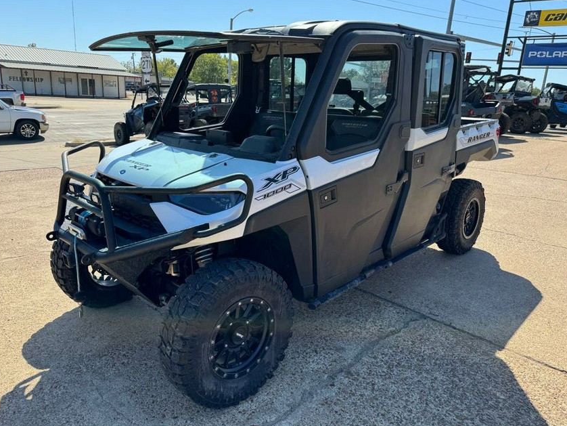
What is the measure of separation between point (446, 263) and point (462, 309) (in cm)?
111

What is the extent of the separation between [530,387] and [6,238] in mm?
5533

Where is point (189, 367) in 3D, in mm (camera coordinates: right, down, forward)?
(-526, 865, 2580)

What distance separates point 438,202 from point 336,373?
2.30 meters

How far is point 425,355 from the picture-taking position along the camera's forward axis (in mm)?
3435

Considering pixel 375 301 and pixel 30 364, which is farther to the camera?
pixel 375 301

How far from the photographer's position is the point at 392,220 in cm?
391

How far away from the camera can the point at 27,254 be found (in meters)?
5.03

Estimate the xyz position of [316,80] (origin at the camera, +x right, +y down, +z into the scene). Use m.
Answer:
(0.22, -0.87, 3.06)

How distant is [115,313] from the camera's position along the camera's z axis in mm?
3914

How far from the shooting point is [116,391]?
9.70ft

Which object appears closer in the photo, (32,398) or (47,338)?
(32,398)

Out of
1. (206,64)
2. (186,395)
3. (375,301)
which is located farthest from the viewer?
(206,64)

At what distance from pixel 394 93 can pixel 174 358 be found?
2.48 meters

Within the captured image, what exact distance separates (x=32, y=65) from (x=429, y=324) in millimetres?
59465

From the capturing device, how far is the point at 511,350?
3.54 meters

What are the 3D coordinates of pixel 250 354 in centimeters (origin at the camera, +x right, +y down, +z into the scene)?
(-21, 91, 298)

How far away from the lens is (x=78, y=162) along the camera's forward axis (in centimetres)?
1048

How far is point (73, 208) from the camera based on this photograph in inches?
127

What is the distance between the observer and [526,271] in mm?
5083

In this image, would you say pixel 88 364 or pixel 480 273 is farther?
pixel 480 273

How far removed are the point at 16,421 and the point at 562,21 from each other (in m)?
35.6

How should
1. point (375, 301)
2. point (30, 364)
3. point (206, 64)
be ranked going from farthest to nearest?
point (206, 64) > point (375, 301) > point (30, 364)
